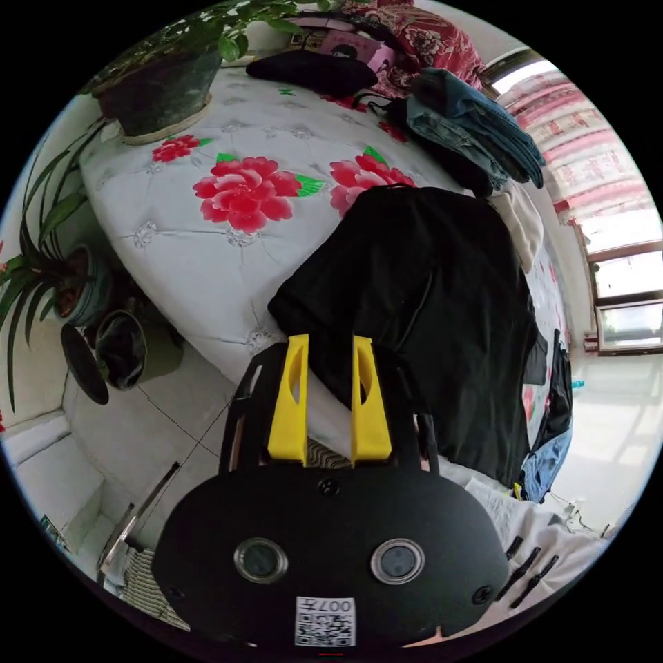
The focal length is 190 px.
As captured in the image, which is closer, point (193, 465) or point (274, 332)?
point (274, 332)

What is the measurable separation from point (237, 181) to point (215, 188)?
0.029m

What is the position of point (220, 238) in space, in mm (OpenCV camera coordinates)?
(-115, -99, 162)

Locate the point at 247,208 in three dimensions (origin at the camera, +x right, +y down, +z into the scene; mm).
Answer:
(-95, -141, 173)

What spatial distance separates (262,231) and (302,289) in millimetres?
80

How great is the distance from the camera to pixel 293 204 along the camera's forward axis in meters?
0.193

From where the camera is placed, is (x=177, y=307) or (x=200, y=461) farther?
(x=200, y=461)

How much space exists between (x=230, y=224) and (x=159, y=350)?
67.3 centimetres

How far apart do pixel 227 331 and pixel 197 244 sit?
96mm

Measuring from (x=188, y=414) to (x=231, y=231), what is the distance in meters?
1.005

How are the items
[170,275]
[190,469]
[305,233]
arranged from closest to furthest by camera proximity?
[170,275]
[305,233]
[190,469]

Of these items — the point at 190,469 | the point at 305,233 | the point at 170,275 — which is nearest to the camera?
the point at 170,275

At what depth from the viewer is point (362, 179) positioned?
23.0 cm

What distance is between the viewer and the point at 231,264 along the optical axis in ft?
0.544

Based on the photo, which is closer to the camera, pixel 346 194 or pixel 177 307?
pixel 177 307

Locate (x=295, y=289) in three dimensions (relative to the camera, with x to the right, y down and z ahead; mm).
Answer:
(-37, -45, 177)

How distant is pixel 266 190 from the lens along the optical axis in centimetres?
18.3

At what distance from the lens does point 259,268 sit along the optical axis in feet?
0.575

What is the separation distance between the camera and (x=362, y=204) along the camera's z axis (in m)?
0.212

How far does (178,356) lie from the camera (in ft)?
2.395

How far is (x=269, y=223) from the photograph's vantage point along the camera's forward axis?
18.2cm

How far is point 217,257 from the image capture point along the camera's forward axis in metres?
0.161

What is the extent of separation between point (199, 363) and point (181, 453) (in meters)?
0.515
